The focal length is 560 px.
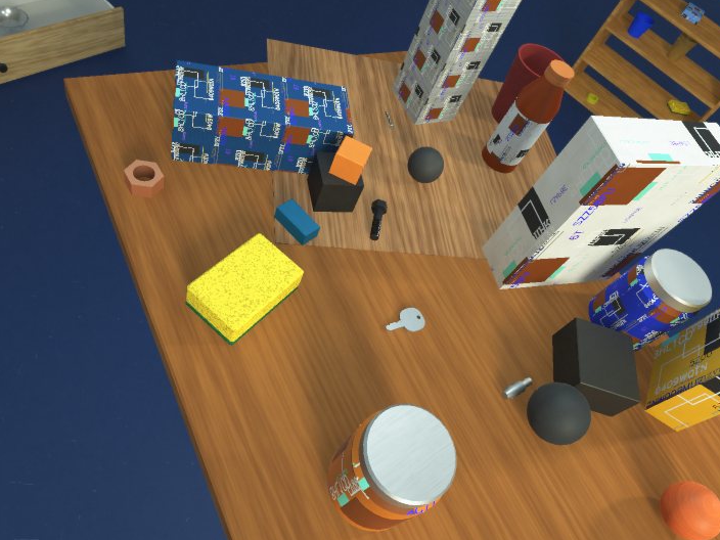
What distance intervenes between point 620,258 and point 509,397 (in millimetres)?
219

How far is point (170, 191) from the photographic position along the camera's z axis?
56.3 centimetres

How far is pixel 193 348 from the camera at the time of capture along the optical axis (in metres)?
0.48

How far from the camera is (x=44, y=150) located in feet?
5.25

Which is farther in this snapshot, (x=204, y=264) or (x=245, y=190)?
(x=245, y=190)

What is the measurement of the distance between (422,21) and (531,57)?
180 mm

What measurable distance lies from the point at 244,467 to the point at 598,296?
425 millimetres

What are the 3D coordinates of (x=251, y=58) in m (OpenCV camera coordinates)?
(-0.405, -0.785, 2.079)

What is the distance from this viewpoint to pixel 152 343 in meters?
1.39

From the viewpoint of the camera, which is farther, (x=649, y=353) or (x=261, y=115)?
(x=649, y=353)

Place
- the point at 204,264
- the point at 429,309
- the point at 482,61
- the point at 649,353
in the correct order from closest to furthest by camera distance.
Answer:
the point at 204,264
the point at 429,309
the point at 649,353
the point at 482,61

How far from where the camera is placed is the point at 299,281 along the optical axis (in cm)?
53.1

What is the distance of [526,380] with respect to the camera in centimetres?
55.5

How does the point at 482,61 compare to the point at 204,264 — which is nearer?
the point at 204,264

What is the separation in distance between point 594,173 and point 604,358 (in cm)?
18.9

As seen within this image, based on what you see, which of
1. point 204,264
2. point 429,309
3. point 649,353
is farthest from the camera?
point 649,353

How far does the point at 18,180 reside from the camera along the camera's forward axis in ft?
5.01

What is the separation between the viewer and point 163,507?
1.21 meters

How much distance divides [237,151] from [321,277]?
0.526ft

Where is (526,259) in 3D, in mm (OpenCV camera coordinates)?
(170, -11, 575)

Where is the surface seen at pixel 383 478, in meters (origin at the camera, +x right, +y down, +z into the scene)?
(0.015, 0.138, 0.373)

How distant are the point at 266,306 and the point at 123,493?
936mm

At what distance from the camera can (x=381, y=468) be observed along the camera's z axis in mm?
376
